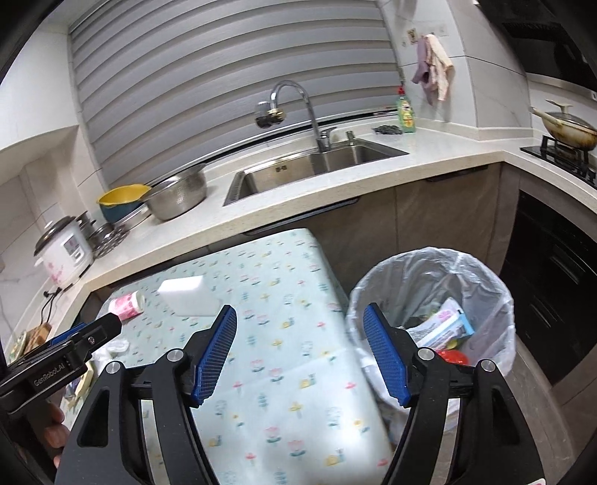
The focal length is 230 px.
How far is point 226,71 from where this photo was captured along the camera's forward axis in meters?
0.761

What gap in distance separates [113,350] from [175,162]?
924 mm

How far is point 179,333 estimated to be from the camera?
1.142 ft

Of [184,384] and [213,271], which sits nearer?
[184,384]

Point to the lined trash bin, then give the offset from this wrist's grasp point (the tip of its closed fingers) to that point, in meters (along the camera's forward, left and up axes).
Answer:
[429, 269], offset (0.228, -0.223, 0.005)

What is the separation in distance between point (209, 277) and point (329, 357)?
12.62 inches

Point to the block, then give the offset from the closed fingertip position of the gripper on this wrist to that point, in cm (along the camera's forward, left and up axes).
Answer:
(187, 295), offset (21.0, 18.4, -3.5)

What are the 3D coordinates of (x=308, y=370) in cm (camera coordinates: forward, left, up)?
(24.6, -0.9, -14.0)

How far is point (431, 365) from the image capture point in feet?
0.218

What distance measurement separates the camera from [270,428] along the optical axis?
19.3cm

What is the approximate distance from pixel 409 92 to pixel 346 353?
4.096 ft

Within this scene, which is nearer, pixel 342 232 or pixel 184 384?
pixel 184 384

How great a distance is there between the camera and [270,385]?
0.784ft

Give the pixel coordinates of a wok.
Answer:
(563, 127)

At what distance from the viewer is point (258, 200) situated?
1.857 ft

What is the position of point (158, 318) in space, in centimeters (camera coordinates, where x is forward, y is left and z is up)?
(39.6, 29.0, -13.9)

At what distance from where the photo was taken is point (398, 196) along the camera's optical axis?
56.8 centimetres

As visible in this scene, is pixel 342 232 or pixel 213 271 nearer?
pixel 213 271

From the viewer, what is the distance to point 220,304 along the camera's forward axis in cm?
38.5

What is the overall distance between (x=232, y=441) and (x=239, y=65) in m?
1.198
